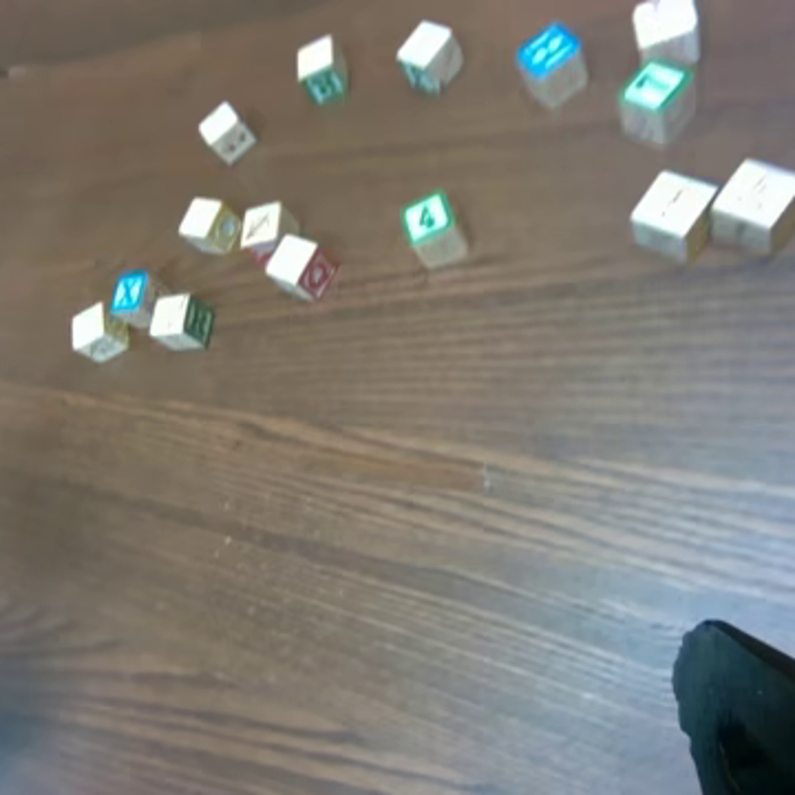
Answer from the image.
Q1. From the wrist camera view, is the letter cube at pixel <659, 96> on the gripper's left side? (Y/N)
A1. N

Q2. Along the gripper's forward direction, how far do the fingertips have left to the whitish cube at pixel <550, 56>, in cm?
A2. Still 40 cm.

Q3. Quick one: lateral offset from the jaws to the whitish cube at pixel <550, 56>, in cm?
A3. 13 cm right to line up with the whitish cube at pixel <550, 56>.

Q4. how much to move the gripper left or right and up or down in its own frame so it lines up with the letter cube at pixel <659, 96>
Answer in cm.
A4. To line the gripper up with the letter cube at pixel <659, 96> in its own frame, it should move 17 cm right and 6 cm up.

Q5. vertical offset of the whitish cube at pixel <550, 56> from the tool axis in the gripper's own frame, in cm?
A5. For the arm to point straight at the whitish cube at pixel <550, 56>, its up/down shift in the end effector's frame is 8 cm up.

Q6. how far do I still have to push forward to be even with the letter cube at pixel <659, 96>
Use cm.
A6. 35 cm.

